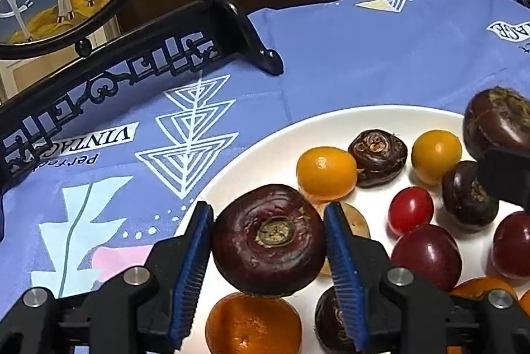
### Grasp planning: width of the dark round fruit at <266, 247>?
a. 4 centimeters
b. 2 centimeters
a. 4 centimeters

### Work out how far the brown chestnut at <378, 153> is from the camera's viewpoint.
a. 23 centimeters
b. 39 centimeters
a. 23 centimeters

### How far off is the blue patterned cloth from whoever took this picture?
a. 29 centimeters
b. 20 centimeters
a. 29 centimeters

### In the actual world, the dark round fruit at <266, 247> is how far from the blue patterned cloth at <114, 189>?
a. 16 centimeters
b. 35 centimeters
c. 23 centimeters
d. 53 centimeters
c. 23 centimeters

